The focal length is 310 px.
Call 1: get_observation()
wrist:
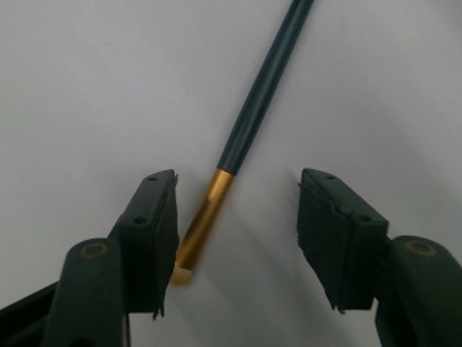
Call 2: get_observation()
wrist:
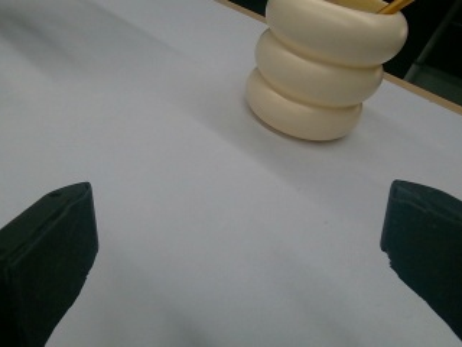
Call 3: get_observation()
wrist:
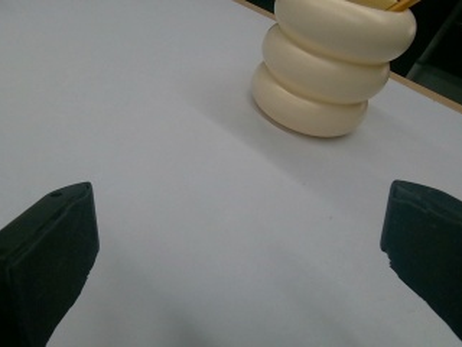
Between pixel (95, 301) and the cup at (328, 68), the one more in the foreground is pixel (95, 301).
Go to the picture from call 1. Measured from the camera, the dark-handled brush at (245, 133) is 10.7 cm away.
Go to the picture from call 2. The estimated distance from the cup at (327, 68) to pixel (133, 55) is 19.0 cm.
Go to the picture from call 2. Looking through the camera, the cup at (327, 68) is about 21.8 cm away.
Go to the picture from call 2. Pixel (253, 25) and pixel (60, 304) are 47.5 cm apart.
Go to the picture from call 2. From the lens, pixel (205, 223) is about 17.4 cm away.
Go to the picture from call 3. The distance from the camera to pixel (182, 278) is 14.4 cm.
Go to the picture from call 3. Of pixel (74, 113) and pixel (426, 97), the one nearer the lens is pixel (74, 113).
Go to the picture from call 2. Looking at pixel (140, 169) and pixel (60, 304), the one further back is pixel (140, 169).
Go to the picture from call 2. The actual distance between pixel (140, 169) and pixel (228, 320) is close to 10.3 cm.
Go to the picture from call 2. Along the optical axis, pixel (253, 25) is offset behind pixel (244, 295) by 31.9 cm.
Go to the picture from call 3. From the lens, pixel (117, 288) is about 13.3 cm away.
